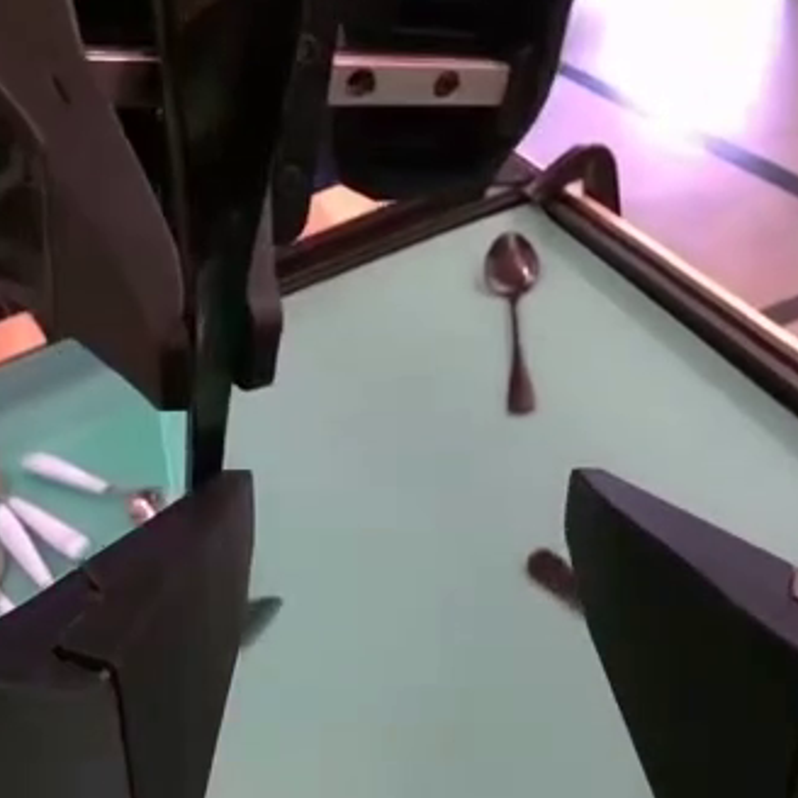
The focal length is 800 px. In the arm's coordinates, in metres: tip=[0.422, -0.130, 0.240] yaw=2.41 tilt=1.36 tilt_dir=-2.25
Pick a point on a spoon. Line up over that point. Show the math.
Spoon: at (217, 261)
Where the gripper would land: below the image
Offset right in the image ≈ -0.018 m
Offset up in the image ≈ 0.008 m
Image right, in the arm's axes = (cos(yaw), sin(yaw)) = (cos(2.41), sin(2.41)) = (-0.744, 0.668)
Image up, in the arm's axes = (-sin(yaw), cos(yaw)) = (-0.668, -0.744)
Move = offset right × image right + offset up × image up = -0.018 × (-0.744, 0.668) + 0.008 × (-0.668, -0.744) = (0.008, -0.018) m
New position = tip + move = (0.422, -0.130) + (0.008, -0.018) = (0.430, -0.148) m
Length of the move = √(0.008² + (-0.018)²) = 0.01970 m
Already lined up (within 0.02 m)? 0.01970 < 0.02, so yes
